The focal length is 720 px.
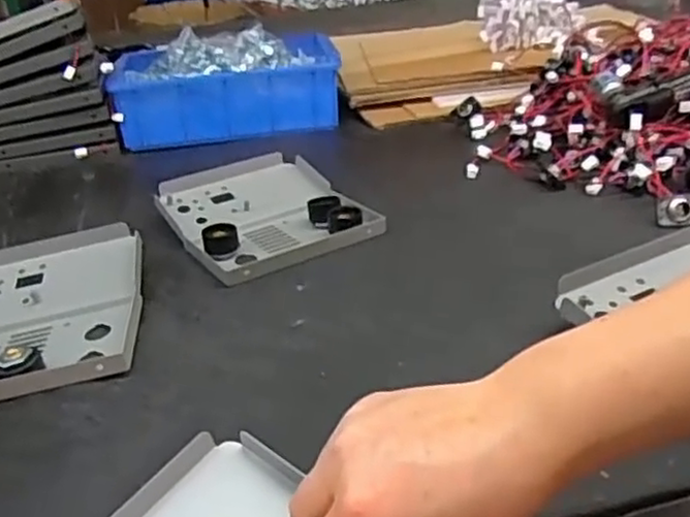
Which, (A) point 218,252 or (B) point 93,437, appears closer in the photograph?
(B) point 93,437

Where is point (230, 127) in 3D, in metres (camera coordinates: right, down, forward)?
(-0.148, -0.169, 0.927)

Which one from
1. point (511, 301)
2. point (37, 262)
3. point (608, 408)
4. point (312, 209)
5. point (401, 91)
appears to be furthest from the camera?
point (401, 91)

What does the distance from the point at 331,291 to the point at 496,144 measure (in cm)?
36.1

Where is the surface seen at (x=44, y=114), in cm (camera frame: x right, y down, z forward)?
(-37.8, -18.2, 89.1)

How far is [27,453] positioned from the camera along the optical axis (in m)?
0.407

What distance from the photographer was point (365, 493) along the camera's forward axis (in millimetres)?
247

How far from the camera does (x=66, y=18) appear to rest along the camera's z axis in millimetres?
866

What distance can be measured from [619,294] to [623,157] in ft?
0.912

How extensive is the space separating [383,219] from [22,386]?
1.070ft

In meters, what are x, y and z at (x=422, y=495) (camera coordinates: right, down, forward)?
(0.027, 0.082, 0.245)

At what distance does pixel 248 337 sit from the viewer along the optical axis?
1.631ft

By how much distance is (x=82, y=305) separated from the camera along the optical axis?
54.3 centimetres

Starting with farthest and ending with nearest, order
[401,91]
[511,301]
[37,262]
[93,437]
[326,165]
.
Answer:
[401,91]
[326,165]
[37,262]
[511,301]
[93,437]

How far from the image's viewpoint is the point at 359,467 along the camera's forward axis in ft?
0.835

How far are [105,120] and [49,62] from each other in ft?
0.310

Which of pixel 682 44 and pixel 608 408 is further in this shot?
pixel 682 44

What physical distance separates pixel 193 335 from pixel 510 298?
0.227 metres

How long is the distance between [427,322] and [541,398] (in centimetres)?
24.9

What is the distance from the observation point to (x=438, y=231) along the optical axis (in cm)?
64.5

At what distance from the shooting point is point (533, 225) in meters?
0.641

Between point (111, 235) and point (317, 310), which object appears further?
point (111, 235)

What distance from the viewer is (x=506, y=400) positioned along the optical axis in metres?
0.263
